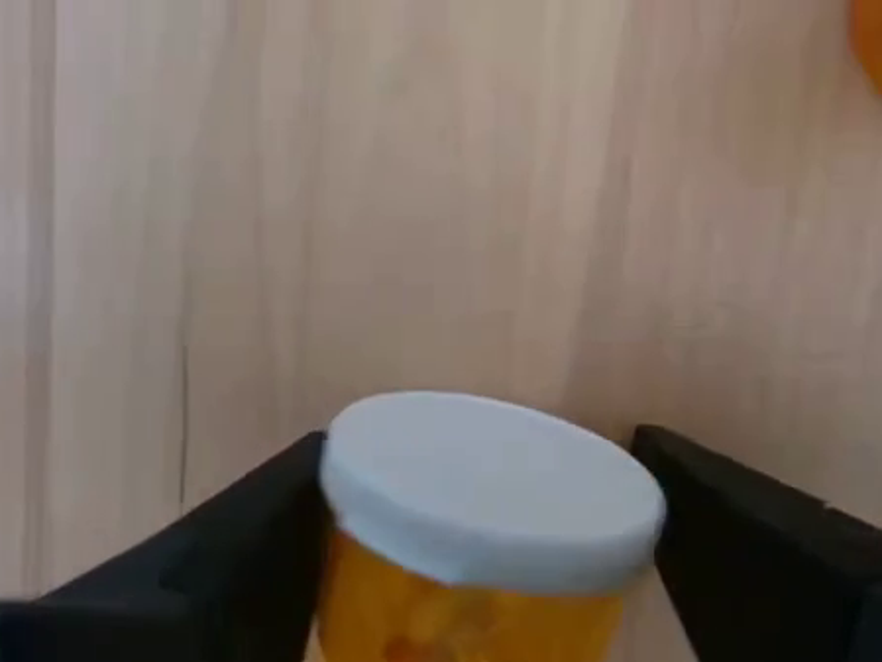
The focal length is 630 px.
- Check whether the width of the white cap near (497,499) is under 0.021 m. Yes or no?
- No
